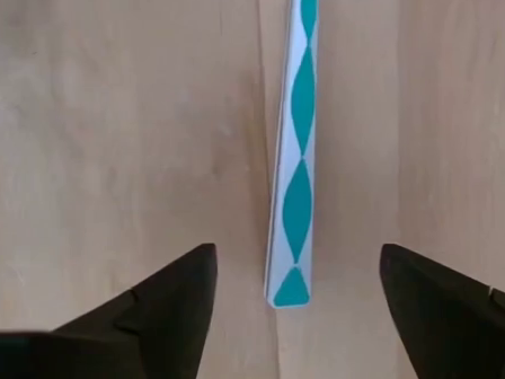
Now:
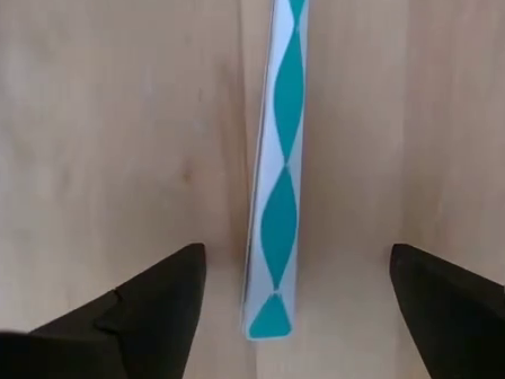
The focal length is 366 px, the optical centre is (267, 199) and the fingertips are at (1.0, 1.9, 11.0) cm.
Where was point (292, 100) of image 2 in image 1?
[306, 104]
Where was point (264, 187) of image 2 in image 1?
[284, 177]
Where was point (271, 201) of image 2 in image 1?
[290, 188]
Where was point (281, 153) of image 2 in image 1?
[298, 148]
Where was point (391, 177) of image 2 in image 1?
[389, 176]
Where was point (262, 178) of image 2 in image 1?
[282, 169]
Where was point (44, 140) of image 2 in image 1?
[93, 142]
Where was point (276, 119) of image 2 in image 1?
[293, 118]
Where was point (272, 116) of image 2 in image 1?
[289, 116]
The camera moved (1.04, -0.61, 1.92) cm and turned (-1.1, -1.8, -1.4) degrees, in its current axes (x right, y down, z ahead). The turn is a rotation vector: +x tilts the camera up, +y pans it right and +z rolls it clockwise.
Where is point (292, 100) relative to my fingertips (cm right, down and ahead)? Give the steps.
In image 1: (306, 104)
Lens distortion: small
Without the rotation = (306, 104) rotated by (1.1, 1.8, 1.4) degrees = (320, 97)
Disparity in x = 320 - 292 = 28 px
Pixels from centre = 320 - 267 = 53 px
Depth = (focal length * move right - pixels from centre * move ahead) / disparity = (366 * 1.04 - 53 * 1.92) / 28 = (380.64 - 101.76) / 28 = 278.88 / 28 = 10.0 cm
Right of the camera = (x - centre x) * depth / focal length = (292 - 267) * 10.0 / 366 = 0.7 cm
Down from the camera = (y - centre y) * depth / focal length = (100 - 199) * 10.0 / 366 = -2.7 cm
From the fingertips = (right, down, depth) - fingertips = (0.7, -2.7, 10.0) - (1.0, 1.9, 11.0) = (-0.3, -4.6, -1.0) cm
If I closed now, would that point be between the fingertips? no
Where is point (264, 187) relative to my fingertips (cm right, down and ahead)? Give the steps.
In image 1: (284, 177)
Lens distortion: small
Without the rotation = (284, 177) rotated by (1.1, 1.8, 1.4) degrees = (296, 170)
Disparity in x = 296 - 264 = 32 px
Pixels from centre = 296 - 267 = 29 px
Depth = (focal length * move right - pixels from centre * move ahead) / disparity = (366 * 1.04 - 29 * 1.92) / 32 = (380.64 - 55.68) / 32 = 324.96 / 32 = 10.2 cm
Right of the camera = (x - centre x) * depth / focal length = (264 - 267) * 10.2 / 366 = -0.1 cm
Down from the camera = (y - centre y) * depth / focal length = (187 - 199) * 10.2 / 366 = -0.3 cm
From the fingertips = (right, down, depth) - fingertips = (-0.1, -0.3, 10.2) - (1.0, 1.9, 11.0) = (-1.1, -2.2, -0.8) cm
If I closed now, would that point be between the fingertips? no
